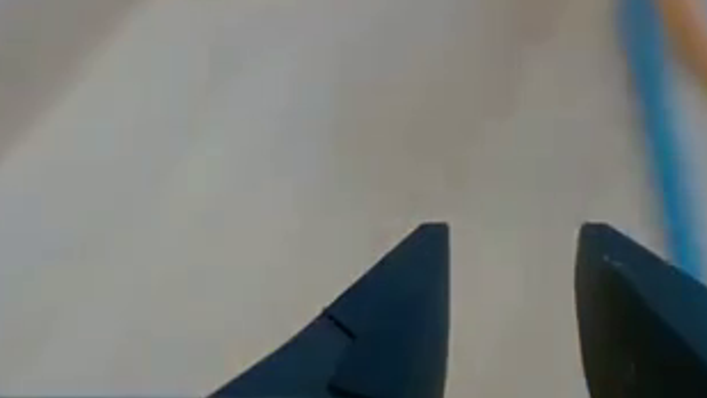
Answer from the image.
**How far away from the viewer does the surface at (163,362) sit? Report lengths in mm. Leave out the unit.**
225

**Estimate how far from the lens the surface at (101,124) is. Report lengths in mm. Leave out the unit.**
257

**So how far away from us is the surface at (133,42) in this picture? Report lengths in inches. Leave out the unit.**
10.7

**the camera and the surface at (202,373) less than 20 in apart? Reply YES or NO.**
YES.

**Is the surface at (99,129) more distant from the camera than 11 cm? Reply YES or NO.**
YES.

